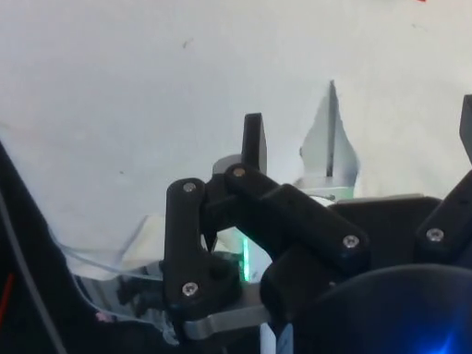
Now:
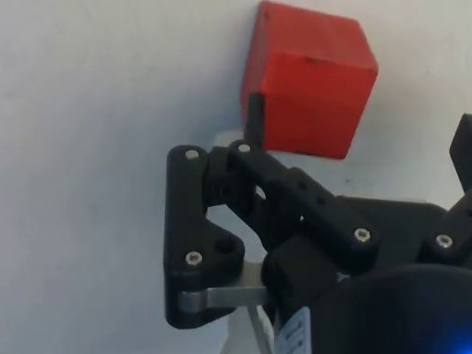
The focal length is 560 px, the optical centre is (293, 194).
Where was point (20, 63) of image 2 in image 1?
out of view
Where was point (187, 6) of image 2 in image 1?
out of view
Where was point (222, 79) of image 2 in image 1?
out of view
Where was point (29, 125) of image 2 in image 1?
out of view
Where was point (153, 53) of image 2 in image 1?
out of view
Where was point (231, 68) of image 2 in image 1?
out of view
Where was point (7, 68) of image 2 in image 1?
out of view
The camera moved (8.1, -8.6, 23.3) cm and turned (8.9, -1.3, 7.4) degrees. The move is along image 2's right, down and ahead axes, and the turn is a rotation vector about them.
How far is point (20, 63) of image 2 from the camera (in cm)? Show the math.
Same point in image 1: out of view, so can't triangulate
Estimated depth ≈ 26.7 cm
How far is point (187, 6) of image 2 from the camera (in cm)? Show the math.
Same point in image 1: out of view, so can't triangulate
Estimated depth ≈ 25.9 cm
